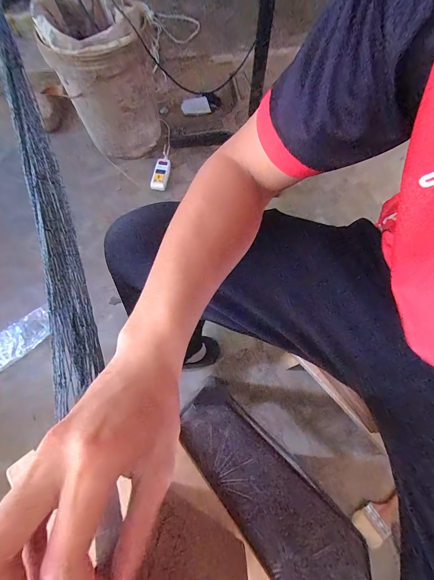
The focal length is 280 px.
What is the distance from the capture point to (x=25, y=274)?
85.0 cm

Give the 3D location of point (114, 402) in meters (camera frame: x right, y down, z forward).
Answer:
(-0.060, 0.065, 0.165)

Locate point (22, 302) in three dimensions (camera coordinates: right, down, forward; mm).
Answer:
(-580, 37, 848)

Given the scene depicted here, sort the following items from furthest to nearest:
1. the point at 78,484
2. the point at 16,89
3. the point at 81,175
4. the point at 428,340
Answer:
the point at 81,175
the point at 16,89
the point at 428,340
the point at 78,484

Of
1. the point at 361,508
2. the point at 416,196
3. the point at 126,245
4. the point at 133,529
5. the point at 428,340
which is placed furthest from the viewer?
the point at 361,508

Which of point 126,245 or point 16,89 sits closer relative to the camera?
point 126,245

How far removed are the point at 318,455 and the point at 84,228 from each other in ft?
3.163

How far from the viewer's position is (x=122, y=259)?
0.391 metres

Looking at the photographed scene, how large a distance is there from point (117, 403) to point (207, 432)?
197mm

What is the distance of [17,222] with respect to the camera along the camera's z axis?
3.374 feet

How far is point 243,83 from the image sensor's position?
1.007 m

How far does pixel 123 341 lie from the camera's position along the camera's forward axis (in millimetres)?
216

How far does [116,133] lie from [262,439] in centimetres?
99.2

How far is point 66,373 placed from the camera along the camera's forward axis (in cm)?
54.5

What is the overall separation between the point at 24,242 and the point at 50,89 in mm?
706

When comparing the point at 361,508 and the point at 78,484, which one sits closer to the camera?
the point at 78,484

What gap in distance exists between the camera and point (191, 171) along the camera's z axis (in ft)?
3.540

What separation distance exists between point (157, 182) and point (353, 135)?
886mm

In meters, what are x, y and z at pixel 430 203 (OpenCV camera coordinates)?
(0.167, -0.067, 0.223)

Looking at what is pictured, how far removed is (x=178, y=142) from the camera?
1.052 m

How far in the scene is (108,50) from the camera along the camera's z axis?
740 mm

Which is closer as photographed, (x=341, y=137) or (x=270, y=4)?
(x=341, y=137)

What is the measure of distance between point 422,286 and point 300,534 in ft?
0.929
